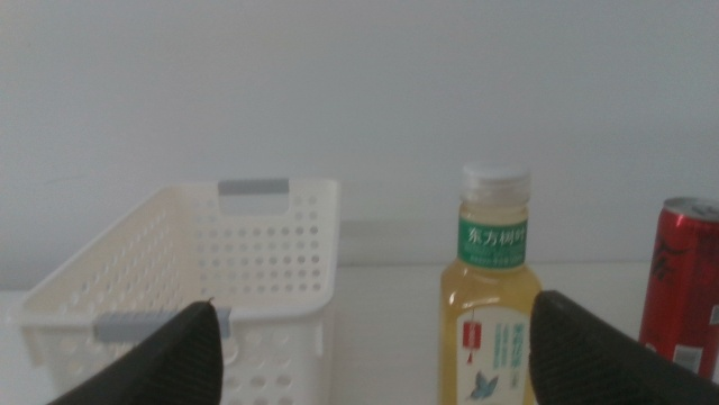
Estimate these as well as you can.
- fingertip distance (the red can at (x=680, y=320)): 31.7 centimetres
- the bottle at (x=490, y=282) lateral offset relative to the gripper: right: 7.5 centimetres
- the bottle at (x=490, y=282) approach depth from the fingertips: 16.8 centimetres
